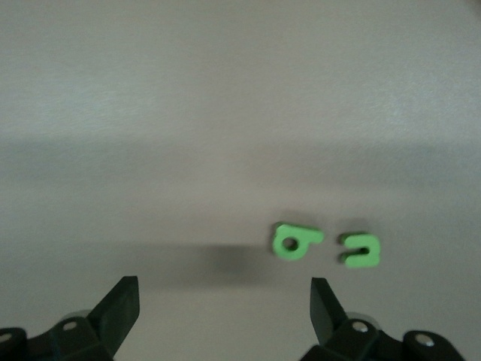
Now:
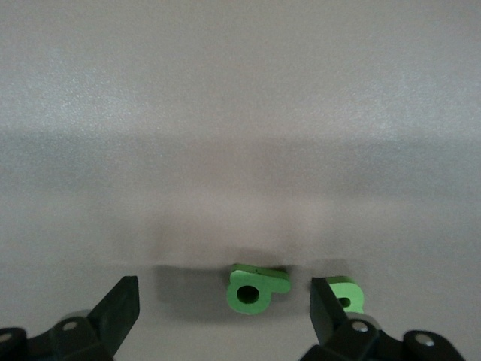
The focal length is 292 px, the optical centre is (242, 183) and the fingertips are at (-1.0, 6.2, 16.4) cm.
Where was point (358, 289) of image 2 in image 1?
[376, 241]
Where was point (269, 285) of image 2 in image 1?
[307, 236]
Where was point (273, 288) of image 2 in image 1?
[310, 238]
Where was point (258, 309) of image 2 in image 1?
[297, 256]
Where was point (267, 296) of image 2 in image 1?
[305, 245]
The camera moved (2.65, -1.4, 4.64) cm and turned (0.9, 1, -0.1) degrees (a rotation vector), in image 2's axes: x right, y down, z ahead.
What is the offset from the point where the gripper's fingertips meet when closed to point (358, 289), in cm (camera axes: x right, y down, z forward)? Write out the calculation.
Match in image 1: (376, 241)
Lens distortion: small
Corrected for the turn = (376, 241) rotated by (-0.9, -1, 0.1) degrees = (370, 246)
Disparity in y = 246 - 289 = -43 px
Pixels from centre = 246 - 183 = 63 px
Depth = (focal length * move down - pixels from centre * move ahead) / disparity = (292 * (-1.4) - 63 * 4.64) / (-43) = (-408.8 - 292.32) / (-43) = -701.12 / (-43) = 16.3 cm
Right of the camera = (x - centre x) * depth / focal length = (358 - 242) * 16.3 / 292 = 6.5 cm
Down from the camera = (y - centre y) * depth / focal length = (289 - 183) * 16.3 / 292 = 5.9 cm
Offset = (right, down, depth) - fingertips = (6.5, 5.9, 16.3) - (-1.0, 6.2, 16.4) = (7.5, -0.3, -0.1) cm
Would the fingertips close on that exact spot? no
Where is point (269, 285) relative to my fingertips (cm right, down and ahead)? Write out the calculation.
Match in image 1: (307, 236)
Lens distortion: small
Corrected for the turn = (307, 236) rotated by (-0.9, -1, 0.1) degrees = (302, 241)
Disparity in y = 241 - 285 = -44 px
Pixels from centre = 241 - 183 = 58 px
Depth = (focal length * move down - pixels from centre * move ahead) / disparity = (292 * (-1.4) - 58 * 4.64) / (-44) = (-408.8 - 269.12) / (-44) = -677.92 / (-44) = 15.4 cm
Right of the camera = (x - centre x) * depth / focal length = (269 - 242) * 15.4 / 292 = 1.4 cm
Down from the camera = (y - centre y) * depth / focal length = (285 - 183) * 15.4 / 292 = 5.4 cm
Offset = (right, down, depth) - fingertips = (1.4, 5.4, 15.4) - (-1.0, 6.2, 16.4) = (2.4, -0.8, -1.0) cm
Would the fingertips close on that exact spot? maybe
